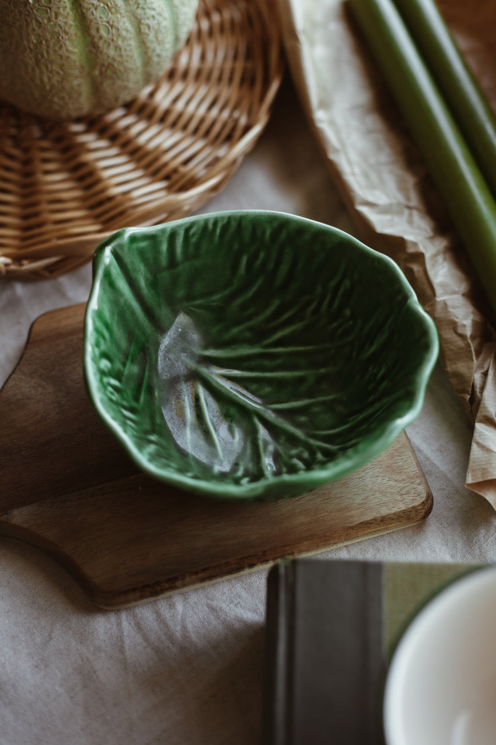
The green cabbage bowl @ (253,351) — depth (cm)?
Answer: 48.9 centimeters
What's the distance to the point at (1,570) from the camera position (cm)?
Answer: 46.3 centimeters
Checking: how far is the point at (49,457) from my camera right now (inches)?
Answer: 18.3 inches
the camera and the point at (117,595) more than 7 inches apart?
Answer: Yes
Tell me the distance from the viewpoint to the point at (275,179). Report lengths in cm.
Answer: 59.7 centimeters
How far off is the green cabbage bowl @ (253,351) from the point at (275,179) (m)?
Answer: 0.149 meters
